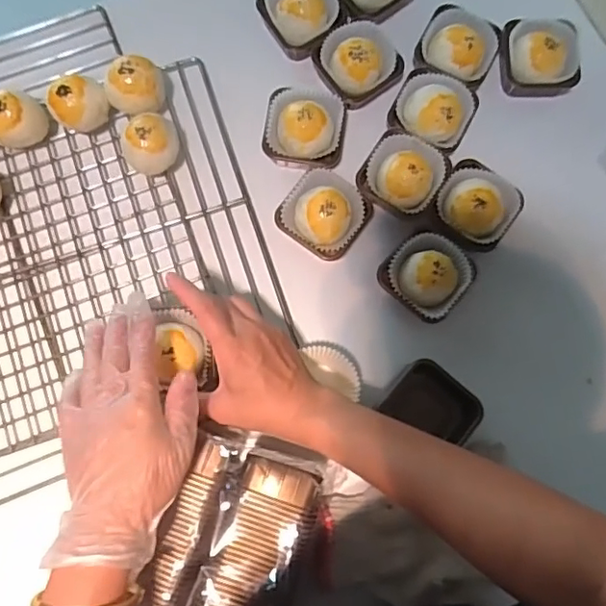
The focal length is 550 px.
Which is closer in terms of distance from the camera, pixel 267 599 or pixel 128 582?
pixel 128 582

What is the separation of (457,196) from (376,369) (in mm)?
178

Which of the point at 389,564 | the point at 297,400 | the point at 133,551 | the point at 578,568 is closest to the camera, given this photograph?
the point at 578,568

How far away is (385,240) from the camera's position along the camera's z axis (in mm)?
548

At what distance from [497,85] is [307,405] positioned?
396 millimetres

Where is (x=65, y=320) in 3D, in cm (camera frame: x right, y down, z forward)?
(-22.0, 1.7, 51.3)

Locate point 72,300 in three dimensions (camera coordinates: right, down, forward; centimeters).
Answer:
(-21.5, -0.2, 51.4)

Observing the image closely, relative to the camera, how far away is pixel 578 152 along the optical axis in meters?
0.558

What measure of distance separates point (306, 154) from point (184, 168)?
12.0cm

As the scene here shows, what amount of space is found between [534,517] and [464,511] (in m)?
0.043

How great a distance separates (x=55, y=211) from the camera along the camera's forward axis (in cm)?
52.7

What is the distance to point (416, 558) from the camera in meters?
0.484

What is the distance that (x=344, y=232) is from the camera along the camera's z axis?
1.685 feet

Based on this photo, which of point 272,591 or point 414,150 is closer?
point 272,591

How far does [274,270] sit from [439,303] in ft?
0.520

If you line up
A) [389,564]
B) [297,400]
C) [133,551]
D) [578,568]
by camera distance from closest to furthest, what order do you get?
[578,568], [133,551], [297,400], [389,564]

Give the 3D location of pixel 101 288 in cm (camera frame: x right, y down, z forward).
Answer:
(-18.9, -1.4, 51.7)

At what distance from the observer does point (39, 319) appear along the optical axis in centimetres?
51.3

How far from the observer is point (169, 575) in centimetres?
41.4

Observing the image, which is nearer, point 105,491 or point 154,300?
point 105,491

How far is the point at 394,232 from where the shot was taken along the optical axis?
1.795ft

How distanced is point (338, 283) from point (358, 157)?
0.125 m

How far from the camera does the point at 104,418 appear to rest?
1.244 ft
